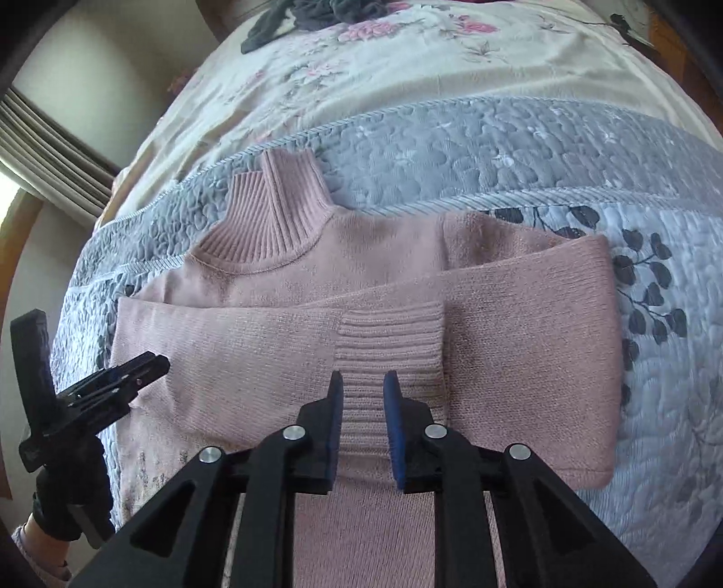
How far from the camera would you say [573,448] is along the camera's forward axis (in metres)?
0.097

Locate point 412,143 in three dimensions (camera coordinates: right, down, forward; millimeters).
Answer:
(51, -164, 239)

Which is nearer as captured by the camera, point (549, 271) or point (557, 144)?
point (549, 271)

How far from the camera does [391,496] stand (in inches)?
5.53

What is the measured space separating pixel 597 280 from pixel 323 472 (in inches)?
6.53

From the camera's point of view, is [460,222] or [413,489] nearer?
[413,489]

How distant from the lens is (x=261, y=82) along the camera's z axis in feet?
1.358

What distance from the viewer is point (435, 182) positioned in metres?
0.212

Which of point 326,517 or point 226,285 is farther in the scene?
point 226,285

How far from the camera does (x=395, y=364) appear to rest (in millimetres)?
165

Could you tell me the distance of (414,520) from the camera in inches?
5.05

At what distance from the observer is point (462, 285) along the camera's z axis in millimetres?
165

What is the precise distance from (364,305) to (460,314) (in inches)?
2.60

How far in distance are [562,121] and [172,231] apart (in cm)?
50.8

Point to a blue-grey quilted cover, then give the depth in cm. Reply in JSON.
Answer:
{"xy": [497, 149], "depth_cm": 19.5}

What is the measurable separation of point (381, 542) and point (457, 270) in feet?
0.602

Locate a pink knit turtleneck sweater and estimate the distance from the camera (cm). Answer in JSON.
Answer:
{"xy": [519, 343], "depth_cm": 13.7}

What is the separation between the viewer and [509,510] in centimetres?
5.2

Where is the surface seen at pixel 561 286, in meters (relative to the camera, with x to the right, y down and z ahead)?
(0.115, -0.012, 0.129)
